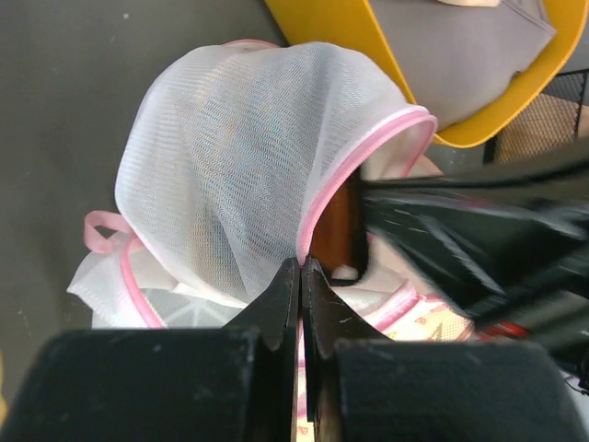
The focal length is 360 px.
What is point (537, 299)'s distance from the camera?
0.144 metres

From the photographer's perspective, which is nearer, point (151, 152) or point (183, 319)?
point (151, 152)

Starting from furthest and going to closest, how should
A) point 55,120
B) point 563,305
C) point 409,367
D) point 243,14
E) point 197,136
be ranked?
point 243,14
point 55,120
point 197,136
point 563,305
point 409,367

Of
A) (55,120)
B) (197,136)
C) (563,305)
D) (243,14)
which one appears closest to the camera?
(563,305)

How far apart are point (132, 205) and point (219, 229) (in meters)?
0.053

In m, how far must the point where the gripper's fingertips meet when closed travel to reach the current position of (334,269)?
0.032

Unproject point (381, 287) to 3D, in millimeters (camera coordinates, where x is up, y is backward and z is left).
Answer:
(-38, -208, -48)

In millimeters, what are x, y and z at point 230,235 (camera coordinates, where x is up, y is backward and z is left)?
(-6, -162, 31)

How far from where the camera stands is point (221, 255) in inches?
6.67

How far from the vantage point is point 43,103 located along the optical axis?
0.226 m

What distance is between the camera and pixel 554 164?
14.1 centimetres

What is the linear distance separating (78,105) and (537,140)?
492 millimetres

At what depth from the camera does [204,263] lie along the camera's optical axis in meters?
0.174

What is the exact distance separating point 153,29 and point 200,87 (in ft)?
0.372

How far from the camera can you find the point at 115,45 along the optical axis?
23.8cm

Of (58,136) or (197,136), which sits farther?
(58,136)

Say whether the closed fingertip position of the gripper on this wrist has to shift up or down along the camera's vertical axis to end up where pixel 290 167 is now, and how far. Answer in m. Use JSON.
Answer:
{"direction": "up", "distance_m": 0.042}

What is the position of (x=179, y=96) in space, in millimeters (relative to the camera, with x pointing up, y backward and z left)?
(62, -177, 59)

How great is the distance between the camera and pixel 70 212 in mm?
243

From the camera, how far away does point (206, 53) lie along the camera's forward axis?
0.614ft

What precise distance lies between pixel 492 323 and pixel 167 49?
10.39 inches

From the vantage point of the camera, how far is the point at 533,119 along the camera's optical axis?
43.5 cm

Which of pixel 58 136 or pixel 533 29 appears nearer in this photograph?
pixel 58 136

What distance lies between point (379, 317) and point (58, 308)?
0.717 feet

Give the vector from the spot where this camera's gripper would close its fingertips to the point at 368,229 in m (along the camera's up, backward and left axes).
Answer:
(0.015, -0.035, -0.034)

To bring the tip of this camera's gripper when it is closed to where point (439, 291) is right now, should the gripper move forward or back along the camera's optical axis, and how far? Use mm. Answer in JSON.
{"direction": "forward", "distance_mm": 25}

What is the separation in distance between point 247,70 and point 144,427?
16.8cm
